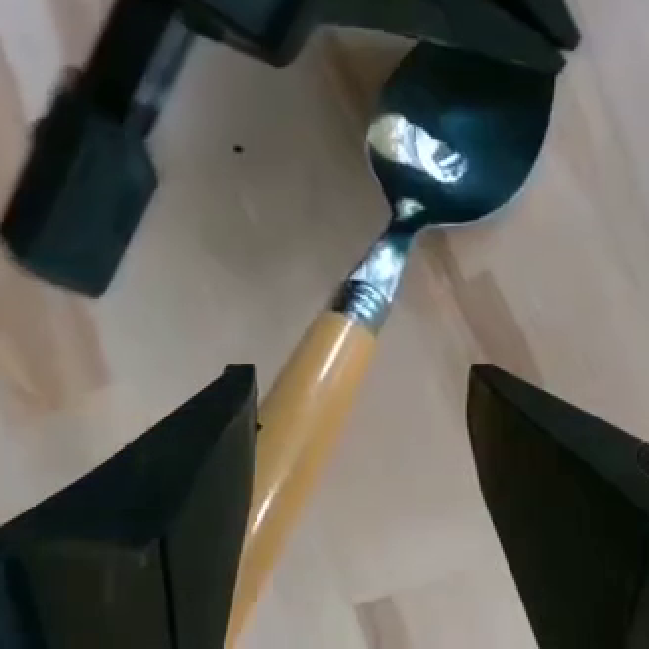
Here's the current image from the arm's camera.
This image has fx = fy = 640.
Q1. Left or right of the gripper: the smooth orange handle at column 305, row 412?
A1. Left, no doubt.

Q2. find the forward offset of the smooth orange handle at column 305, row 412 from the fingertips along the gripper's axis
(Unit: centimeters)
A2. The smooth orange handle at column 305, row 412 is 1.4 centimeters ahead.

